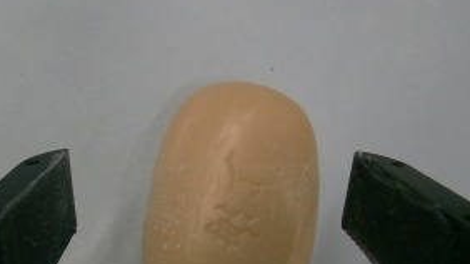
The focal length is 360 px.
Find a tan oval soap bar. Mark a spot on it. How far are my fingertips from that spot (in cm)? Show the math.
Where the fingertips would meet: at (202, 164), depth ~ 10.8 cm
Tan oval soap bar: at (232, 218), depth ~ 11.6 cm
Forward = object depth - fingertip depth = 11.6 - 10.8 = 0.8 cm
Right of the fingertips ~ 1.0 cm
Down from the fingertips ~ 1.7 cm
Straight-line distance = sqrt(forward**2 + right**2 + down**2) = sqrt(0.8**2 + 1.0**2 + 1.7**2) = 2.1 cm
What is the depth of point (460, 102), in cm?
15.6
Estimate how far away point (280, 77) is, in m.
0.157
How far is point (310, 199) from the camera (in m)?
0.122
